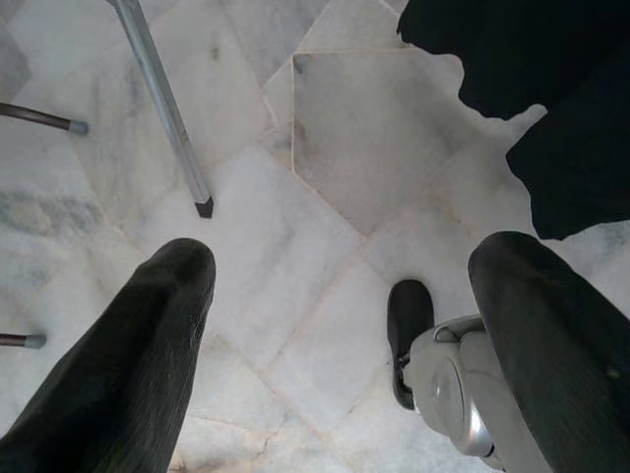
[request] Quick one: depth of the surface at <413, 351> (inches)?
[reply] 14.8 in
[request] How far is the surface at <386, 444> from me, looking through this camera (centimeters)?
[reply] 60.2 cm
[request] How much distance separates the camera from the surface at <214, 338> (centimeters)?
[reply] 65.3 cm
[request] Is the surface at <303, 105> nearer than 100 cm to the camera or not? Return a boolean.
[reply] True
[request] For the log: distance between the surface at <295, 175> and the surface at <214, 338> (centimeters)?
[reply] 30.1 cm
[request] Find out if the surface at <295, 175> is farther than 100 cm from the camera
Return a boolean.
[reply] False
